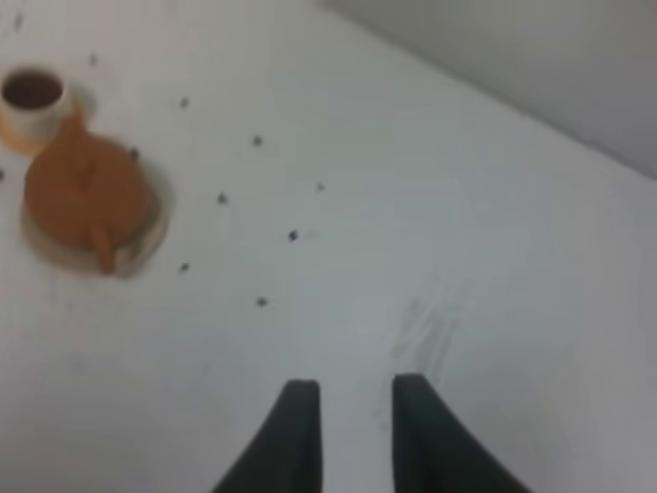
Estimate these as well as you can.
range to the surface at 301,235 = 53.8 cm
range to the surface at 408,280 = 54.3 cm
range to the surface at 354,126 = 59.7 cm
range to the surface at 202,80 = 57.9 cm
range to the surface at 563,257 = 59.1 cm
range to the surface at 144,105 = 55.5 cm
